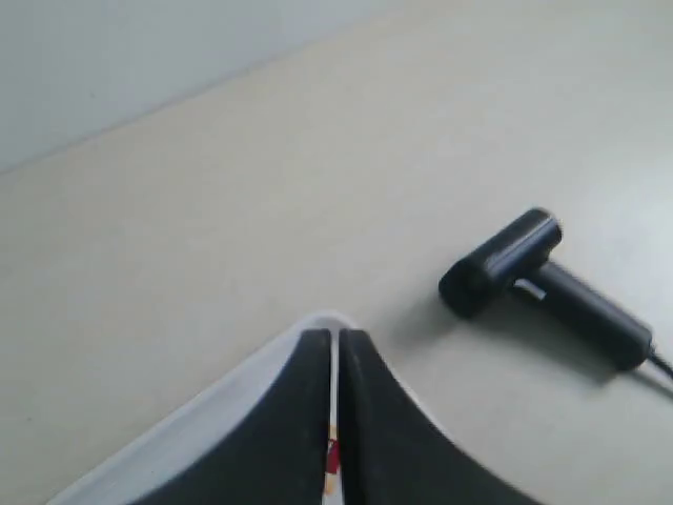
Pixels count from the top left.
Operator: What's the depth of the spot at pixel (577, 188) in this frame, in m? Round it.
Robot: 0.53 m or so.
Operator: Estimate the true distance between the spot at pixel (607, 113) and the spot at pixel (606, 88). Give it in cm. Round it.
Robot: 4 cm
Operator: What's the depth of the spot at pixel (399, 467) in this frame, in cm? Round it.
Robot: Roughly 7 cm.
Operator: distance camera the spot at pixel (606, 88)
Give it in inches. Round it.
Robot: Estimated at 24 in.
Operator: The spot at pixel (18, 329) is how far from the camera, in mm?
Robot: I'd say 409 mm.
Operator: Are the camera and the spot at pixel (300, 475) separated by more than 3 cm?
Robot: Yes
